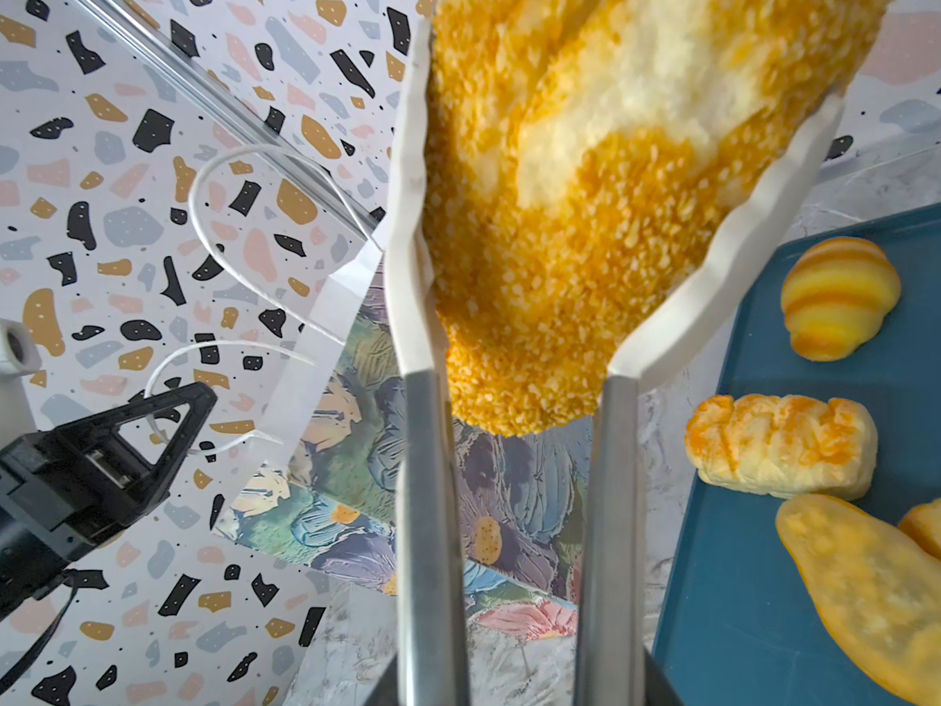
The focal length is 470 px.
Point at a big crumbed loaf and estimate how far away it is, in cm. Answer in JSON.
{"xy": [587, 200], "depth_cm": 9.4}
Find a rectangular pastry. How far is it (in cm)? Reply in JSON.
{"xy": [782, 444], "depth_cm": 28.2}
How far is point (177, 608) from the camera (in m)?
0.642
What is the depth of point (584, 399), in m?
0.119
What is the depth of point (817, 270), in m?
0.323
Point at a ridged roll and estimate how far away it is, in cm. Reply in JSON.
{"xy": [840, 296], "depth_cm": 31.2}
